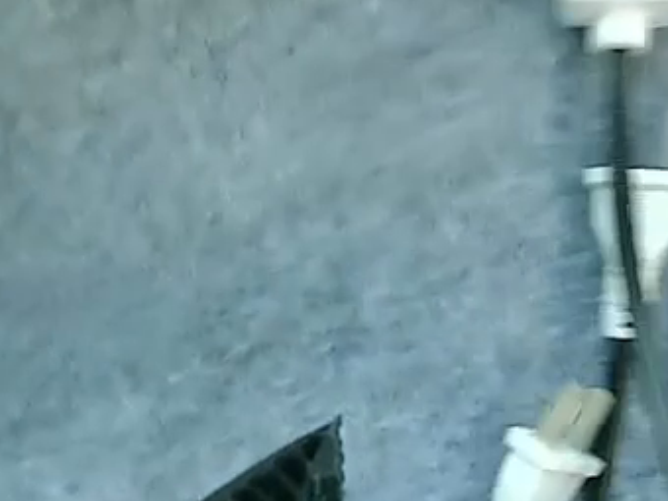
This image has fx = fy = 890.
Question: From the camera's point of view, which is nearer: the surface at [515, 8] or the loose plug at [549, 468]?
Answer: It looks like the loose plug at [549, 468] is nearer.

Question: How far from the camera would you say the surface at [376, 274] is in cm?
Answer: That's 23.1 centimetres.

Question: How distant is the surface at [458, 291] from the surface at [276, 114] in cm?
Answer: Roughly 6.8 centimetres in a straight line.

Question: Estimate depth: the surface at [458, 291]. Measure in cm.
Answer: 22.5 centimetres or so.

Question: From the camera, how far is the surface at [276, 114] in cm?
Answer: Roughly 24.1 centimetres from the viewpoint.

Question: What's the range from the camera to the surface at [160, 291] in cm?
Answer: I'd estimate 24.5 centimetres.

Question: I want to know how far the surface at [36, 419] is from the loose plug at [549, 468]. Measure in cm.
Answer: Close to 14.3 centimetres.

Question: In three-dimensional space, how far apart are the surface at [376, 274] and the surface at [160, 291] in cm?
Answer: It's about 6.0 centimetres.

